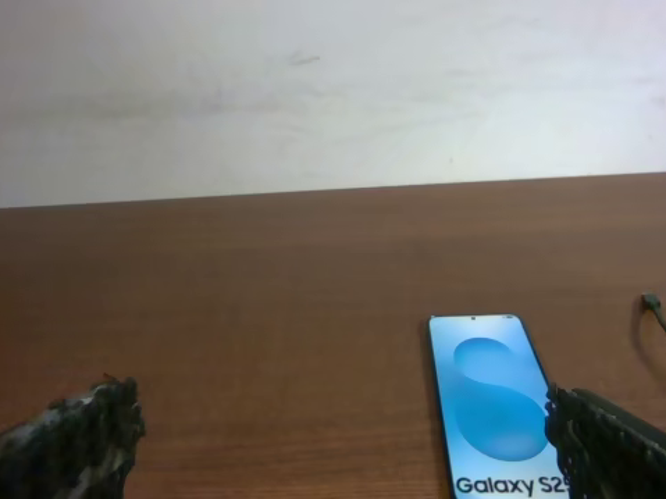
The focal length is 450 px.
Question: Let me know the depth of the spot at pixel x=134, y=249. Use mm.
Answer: Roughly 526 mm from the viewpoint.

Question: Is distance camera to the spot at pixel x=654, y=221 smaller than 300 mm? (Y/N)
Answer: N

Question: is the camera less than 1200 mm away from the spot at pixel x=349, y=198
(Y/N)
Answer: Y

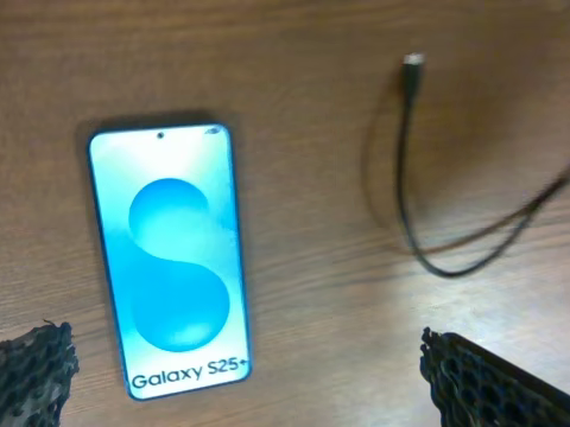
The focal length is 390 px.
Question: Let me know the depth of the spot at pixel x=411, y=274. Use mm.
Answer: Roughly 274 mm from the viewpoint.

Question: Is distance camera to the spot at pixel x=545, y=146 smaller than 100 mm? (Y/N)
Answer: N

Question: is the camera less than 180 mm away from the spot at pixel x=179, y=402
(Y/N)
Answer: N

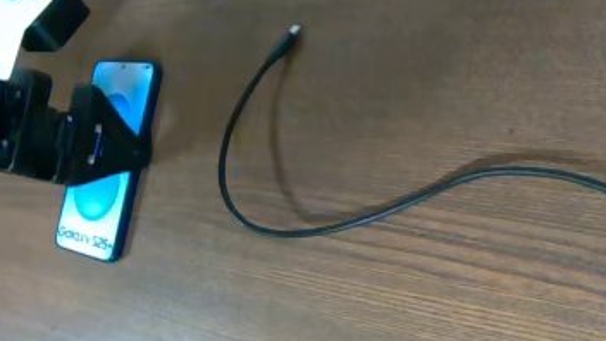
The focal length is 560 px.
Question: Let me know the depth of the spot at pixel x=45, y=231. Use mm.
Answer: Roughly 496 mm from the viewpoint.

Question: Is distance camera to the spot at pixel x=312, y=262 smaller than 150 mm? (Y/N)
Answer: N

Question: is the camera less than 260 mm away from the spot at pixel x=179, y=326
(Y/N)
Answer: N

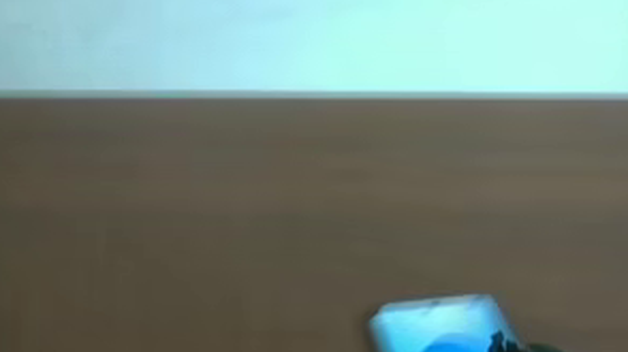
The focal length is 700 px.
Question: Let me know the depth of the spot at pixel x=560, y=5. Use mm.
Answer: Roughly 621 mm from the viewpoint.

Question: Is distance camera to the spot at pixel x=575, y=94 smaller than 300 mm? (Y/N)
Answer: N

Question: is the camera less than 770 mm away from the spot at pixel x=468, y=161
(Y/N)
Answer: Y

